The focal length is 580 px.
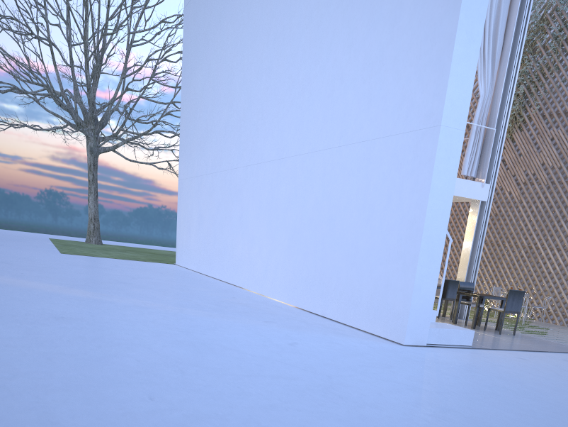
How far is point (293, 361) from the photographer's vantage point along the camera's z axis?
3098mm

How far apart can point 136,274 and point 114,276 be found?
694mm

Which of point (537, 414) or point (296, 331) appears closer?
point (537, 414)

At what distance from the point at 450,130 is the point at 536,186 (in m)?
4.60

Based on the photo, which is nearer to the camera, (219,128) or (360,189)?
(360,189)

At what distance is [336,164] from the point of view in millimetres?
5489

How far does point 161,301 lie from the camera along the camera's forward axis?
17.2 ft

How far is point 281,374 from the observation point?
2.72m

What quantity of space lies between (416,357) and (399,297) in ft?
2.12

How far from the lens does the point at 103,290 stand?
556 centimetres

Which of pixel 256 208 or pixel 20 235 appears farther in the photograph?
pixel 20 235

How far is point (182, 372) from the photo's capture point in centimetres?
256

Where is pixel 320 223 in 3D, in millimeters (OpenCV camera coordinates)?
(327, 83, 5646)

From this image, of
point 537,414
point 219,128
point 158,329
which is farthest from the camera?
point 219,128

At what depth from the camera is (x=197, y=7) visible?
10.5m

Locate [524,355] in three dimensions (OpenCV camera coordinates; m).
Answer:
(1.82, 0.98, 4.32)

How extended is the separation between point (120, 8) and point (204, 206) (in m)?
9.23

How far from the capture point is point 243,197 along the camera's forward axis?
7764 mm

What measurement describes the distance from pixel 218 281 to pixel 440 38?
4.69 m

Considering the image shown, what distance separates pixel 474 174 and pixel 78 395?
555 centimetres

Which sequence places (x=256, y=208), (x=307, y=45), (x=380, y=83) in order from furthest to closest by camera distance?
(x=256, y=208)
(x=307, y=45)
(x=380, y=83)

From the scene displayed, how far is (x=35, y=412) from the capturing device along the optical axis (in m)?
1.79

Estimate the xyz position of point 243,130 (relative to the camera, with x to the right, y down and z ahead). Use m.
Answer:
(-0.47, -0.89, 7.96)
